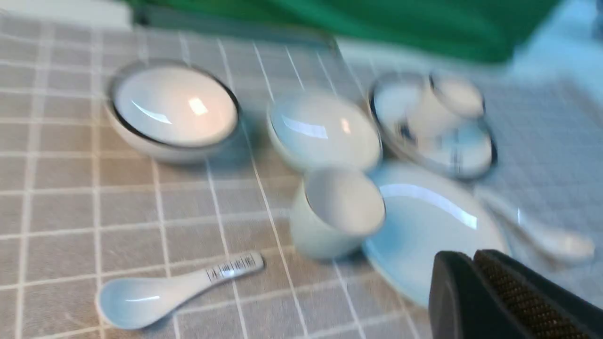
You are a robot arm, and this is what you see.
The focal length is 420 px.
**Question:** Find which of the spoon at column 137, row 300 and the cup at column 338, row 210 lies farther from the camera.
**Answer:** cup

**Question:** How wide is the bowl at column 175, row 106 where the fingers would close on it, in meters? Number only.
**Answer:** 0.107

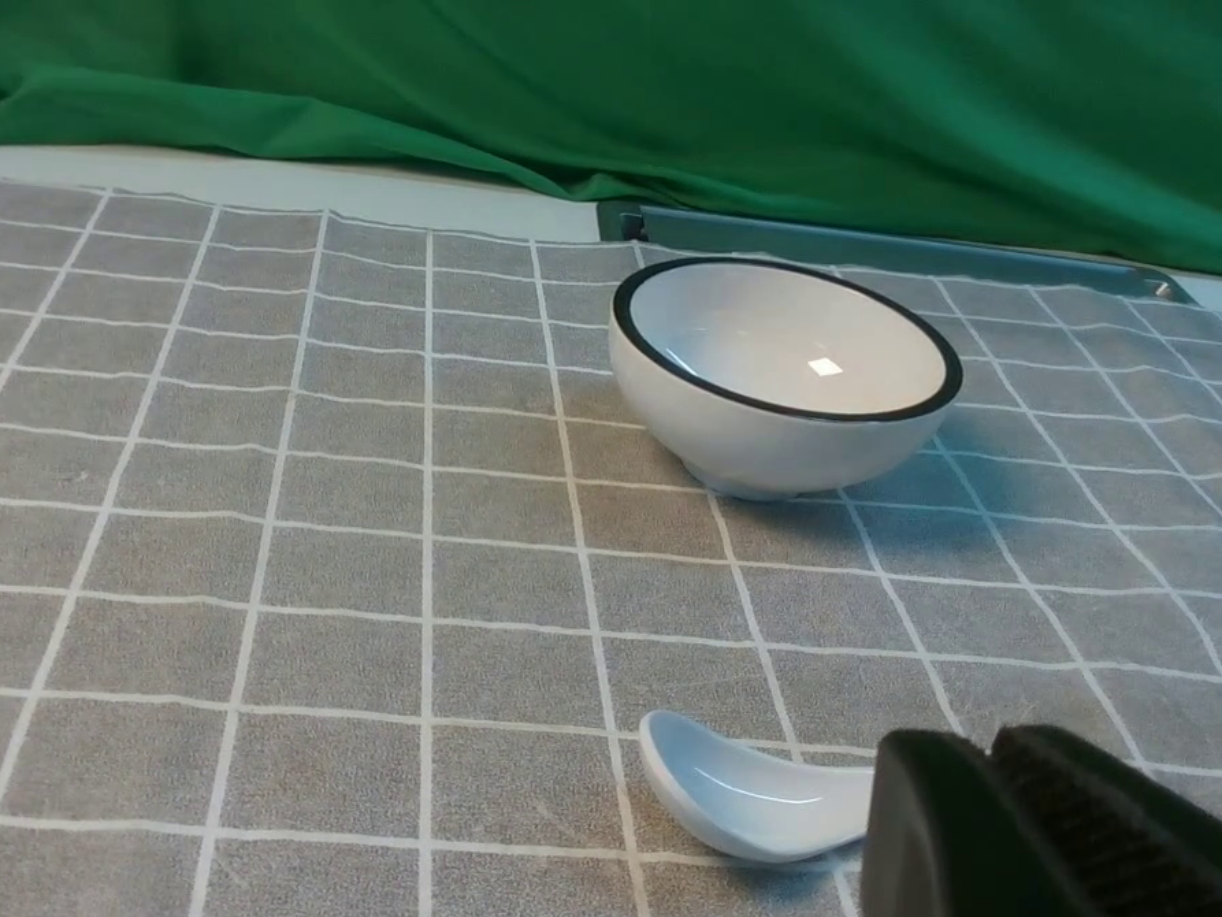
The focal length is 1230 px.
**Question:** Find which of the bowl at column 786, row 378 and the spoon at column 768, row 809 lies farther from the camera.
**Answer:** bowl

